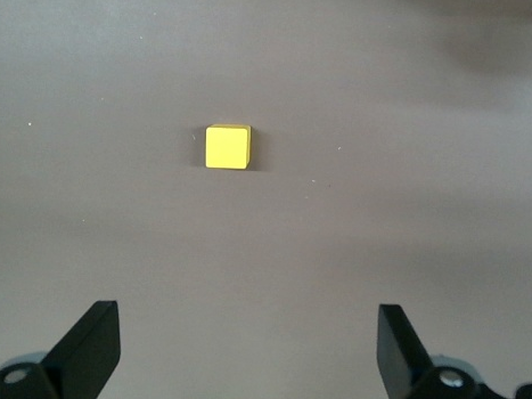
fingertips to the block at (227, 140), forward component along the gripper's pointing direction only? Approximately 37.3 cm.
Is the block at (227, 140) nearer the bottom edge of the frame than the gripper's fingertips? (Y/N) N.
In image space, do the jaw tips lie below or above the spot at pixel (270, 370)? Above.
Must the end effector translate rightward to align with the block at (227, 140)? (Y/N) N
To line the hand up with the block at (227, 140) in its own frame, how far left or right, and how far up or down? 5.1 cm left; 3.3 cm up.
